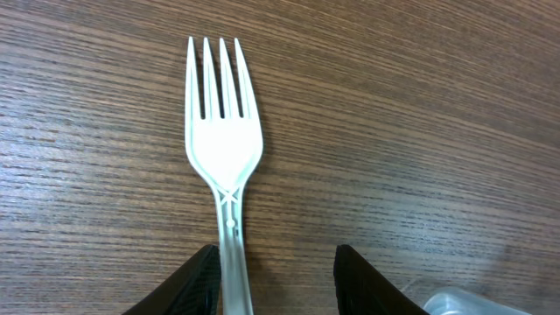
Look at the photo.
To line up with the white fork at pixel (x=222, y=139), the gripper must shift left.
In the tool frame, the white fork at pixel (x=222, y=139)'s up/down displacement from the approach line is 32 mm up.
